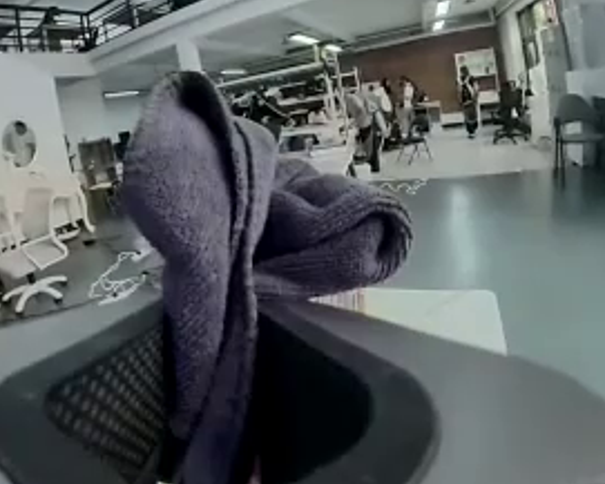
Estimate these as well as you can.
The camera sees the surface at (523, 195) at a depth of three hundred nine centimetres.
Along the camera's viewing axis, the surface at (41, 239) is one hundred ninety-eight centimetres out.
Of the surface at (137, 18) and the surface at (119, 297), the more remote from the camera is the surface at (137, 18).
